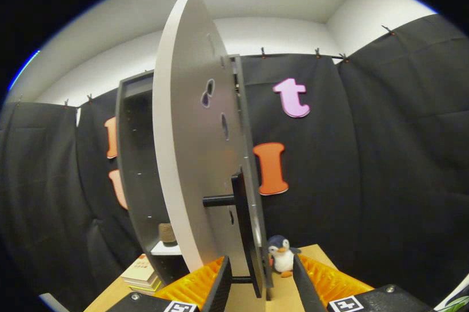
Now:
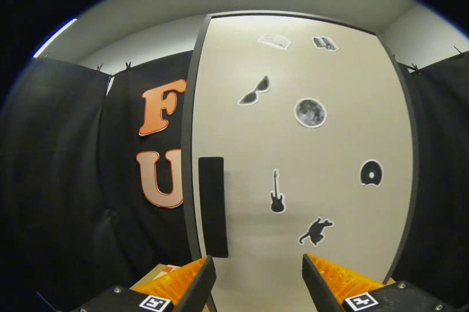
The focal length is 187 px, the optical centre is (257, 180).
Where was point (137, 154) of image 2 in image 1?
[109, 173]
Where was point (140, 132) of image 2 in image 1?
[108, 155]
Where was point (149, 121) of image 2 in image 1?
[112, 146]
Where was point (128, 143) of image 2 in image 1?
[101, 165]
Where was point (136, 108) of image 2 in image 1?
[101, 135]
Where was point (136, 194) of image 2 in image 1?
[114, 204]
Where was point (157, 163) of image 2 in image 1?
[121, 179]
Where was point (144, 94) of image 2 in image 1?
[106, 124]
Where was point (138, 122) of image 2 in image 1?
[105, 147]
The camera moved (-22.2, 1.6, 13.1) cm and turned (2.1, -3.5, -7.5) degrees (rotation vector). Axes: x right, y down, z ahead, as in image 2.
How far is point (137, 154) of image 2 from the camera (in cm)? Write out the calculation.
Match in image 1: (109, 173)
Lens distortion: too large to triangulate
Depth ≈ 79.4 cm
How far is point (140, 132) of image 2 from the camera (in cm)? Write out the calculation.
Match in image 1: (108, 155)
Lens distortion: too large to triangulate
Depth ≈ 78.3 cm
